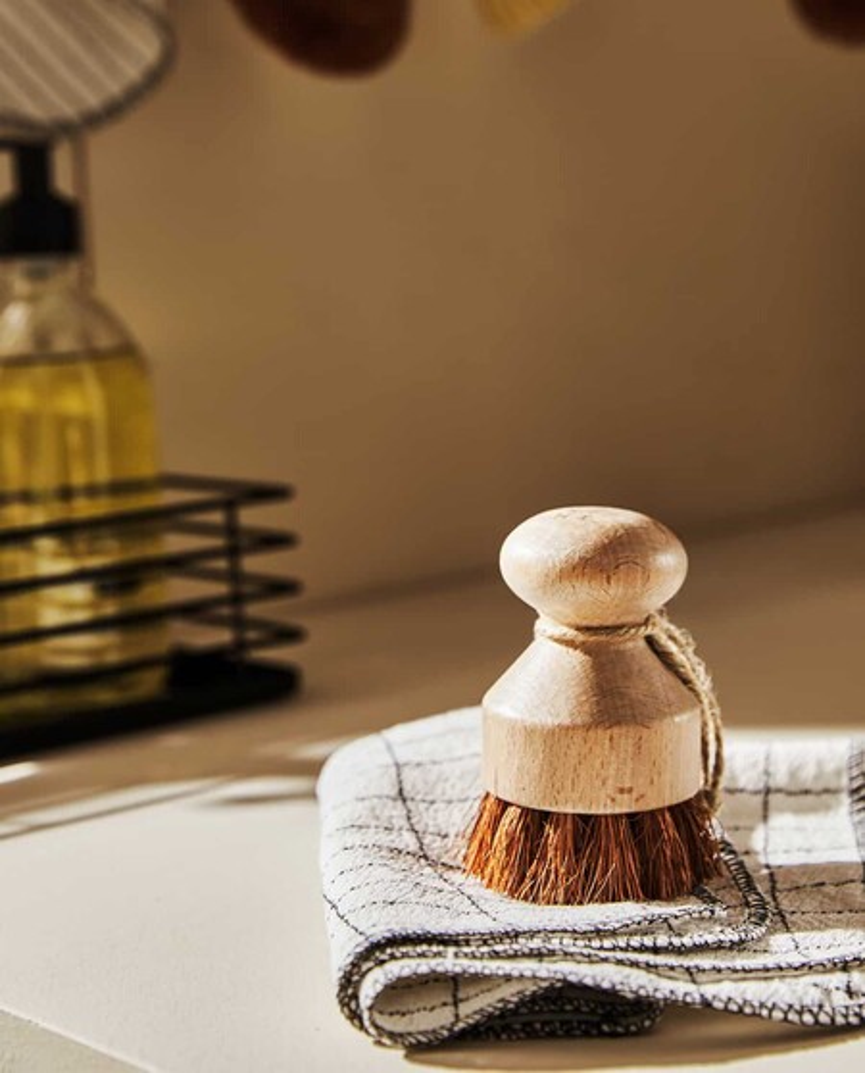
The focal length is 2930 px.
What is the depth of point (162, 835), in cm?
86.8
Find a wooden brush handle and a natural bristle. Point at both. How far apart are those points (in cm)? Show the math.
Wooden brush handle: pixel (591, 670), depth ≈ 73.8 cm
Natural bristle: pixel (593, 852), depth ≈ 73.7 cm
Offset in the image plane ≈ 4.6 cm
Depth offset = 73.8 - 73.7 = 0.1 cm
Total distance = sqrt(offset in the image plane^2 + depth offset^2) = sqrt(4.6^2 + 0.1^2) = 4.6 cm
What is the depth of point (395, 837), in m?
0.78
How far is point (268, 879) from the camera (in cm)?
81.6
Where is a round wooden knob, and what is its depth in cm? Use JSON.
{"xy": [593, 566], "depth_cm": 72.3}
